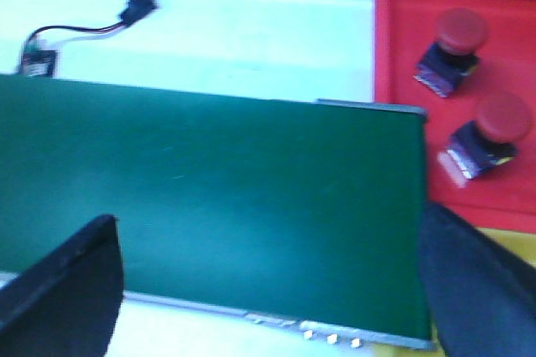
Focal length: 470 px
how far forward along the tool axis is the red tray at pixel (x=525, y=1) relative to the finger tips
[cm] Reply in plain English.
For the fingertips to be even with the red tray at pixel (x=525, y=1), the arm must advance 36.9 centimetres.
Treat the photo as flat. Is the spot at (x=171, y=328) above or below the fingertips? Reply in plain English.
The spot at (x=171, y=328) appears below the fingertips in the photo.
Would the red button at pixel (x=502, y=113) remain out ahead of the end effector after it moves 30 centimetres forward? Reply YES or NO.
NO
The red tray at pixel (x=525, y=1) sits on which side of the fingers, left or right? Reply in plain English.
For alignment with the red tray at pixel (x=525, y=1), the direction of travel is right.
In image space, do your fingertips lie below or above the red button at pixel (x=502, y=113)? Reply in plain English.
In the image, the fingertips are below the red button at pixel (x=502, y=113).
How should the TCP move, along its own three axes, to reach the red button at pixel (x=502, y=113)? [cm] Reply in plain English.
Using the gripper's own axes, the move from the fingertips to the red button at pixel (x=502, y=113) is 15.7 centimetres right, 4.2 centimetres down and 20.9 centimetres forward.
